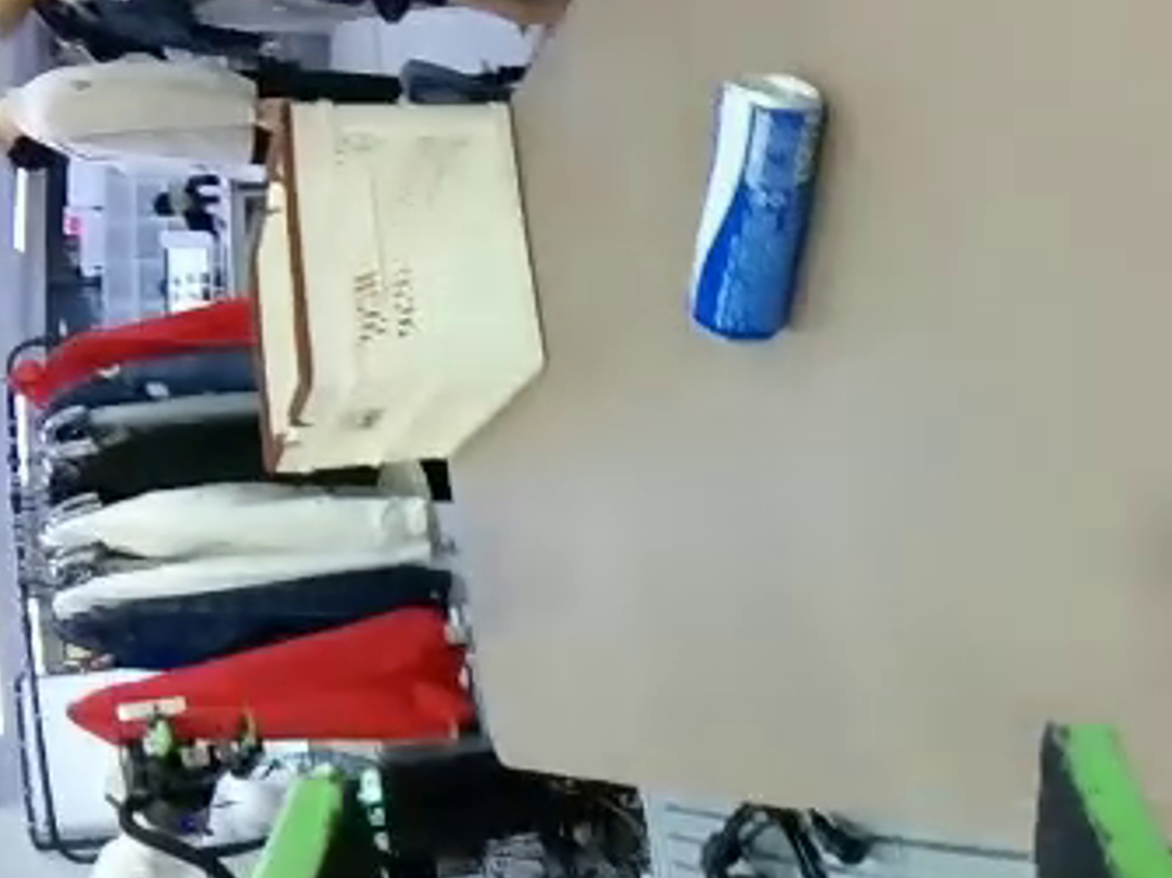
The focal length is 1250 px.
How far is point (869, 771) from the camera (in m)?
0.625
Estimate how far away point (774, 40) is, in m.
0.665
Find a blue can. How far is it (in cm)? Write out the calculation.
Pixel: (771, 113)
Endpoints: (704, 199), (811, 215)
Size in the image = √((811 − 704)² + (215 − 199)²) = 108 px
True size ≈ 5.5 cm
Depth = focal length × true size / size in the image = 1250 × 5.5 / 108 = 63.7 cm
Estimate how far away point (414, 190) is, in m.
1.029
